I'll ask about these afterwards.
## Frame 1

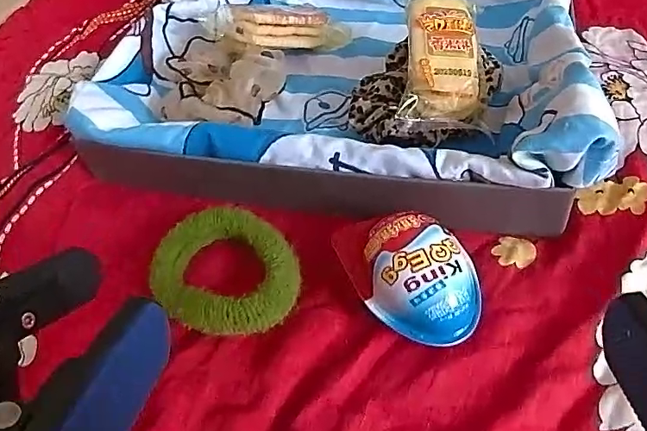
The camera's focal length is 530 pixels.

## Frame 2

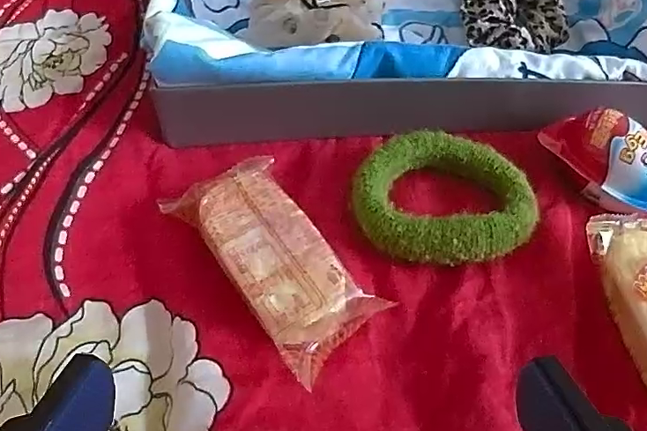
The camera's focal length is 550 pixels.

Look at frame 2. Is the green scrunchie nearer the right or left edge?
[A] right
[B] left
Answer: [A] right
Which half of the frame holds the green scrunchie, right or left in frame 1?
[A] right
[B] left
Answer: [B] left
